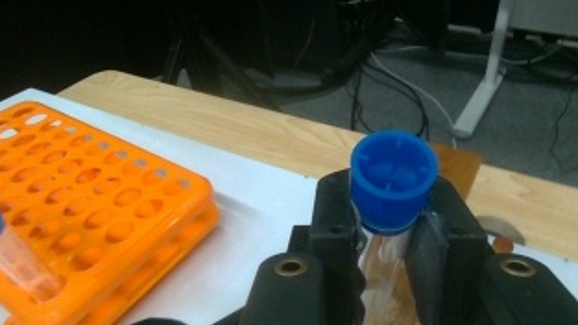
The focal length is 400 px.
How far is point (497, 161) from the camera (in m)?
1.289
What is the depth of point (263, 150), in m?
0.402
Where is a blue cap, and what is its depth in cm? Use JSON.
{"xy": [394, 180], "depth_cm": 8.1}
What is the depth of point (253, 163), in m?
0.355
